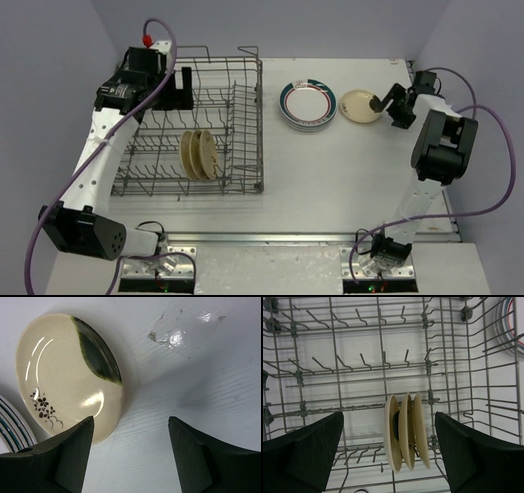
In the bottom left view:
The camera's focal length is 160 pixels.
Tell me how far the end effector's fingertips are from the flowered plate at (69,378). Tell me briefly.
That's about 0.098 m.
